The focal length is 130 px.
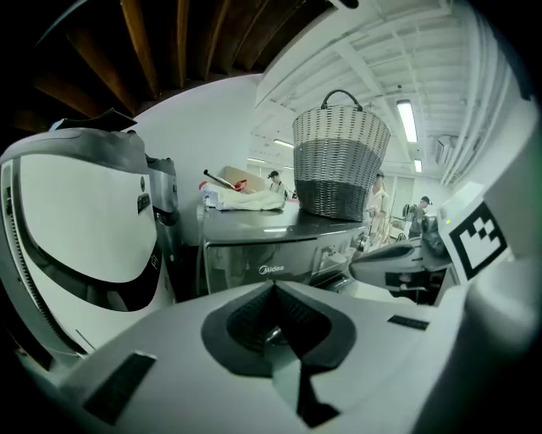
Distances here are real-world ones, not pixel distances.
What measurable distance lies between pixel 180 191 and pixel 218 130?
0.82 meters

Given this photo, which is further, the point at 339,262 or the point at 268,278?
the point at 339,262

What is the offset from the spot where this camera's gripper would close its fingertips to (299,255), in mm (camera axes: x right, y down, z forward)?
(46, 21, 127)

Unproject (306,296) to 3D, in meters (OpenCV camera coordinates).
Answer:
(0.025, 0.057, 0.081)

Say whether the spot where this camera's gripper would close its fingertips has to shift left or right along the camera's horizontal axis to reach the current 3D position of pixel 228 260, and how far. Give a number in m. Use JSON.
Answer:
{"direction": "left", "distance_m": 0.071}

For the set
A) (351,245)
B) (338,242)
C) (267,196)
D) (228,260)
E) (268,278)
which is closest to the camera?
(228,260)

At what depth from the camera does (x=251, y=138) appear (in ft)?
11.99

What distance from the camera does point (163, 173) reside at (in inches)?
28.76

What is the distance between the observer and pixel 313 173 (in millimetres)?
457

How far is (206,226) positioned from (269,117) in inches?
125.24

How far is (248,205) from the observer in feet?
1.42

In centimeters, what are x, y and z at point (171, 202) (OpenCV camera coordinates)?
(-80.1, -11.9, 86.7)

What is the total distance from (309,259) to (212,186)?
1.405 feet

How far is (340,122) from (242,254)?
0.50m

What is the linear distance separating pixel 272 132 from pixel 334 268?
385.7 centimetres

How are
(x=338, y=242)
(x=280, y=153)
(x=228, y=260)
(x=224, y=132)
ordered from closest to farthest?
(x=228, y=260) < (x=338, y=242) < (x=224, y=132) < (x=280, y=153)

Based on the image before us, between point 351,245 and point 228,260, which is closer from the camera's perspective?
point 228,260

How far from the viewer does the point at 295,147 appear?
1.719 feet

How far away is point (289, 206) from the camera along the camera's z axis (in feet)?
2.09

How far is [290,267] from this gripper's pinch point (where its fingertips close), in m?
0.13

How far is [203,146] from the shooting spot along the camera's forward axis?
123.4 centimetres

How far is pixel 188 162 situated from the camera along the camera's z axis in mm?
1200

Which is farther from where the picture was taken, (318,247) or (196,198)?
(196,198)

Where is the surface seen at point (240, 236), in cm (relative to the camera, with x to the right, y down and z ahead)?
(-5.1, 3.2, 20.2)

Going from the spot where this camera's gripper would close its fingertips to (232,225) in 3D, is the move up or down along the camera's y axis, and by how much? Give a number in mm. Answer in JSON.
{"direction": "up", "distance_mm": 37}

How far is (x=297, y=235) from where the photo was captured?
24.0cm

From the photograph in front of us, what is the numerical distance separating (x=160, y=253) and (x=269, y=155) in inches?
189.58
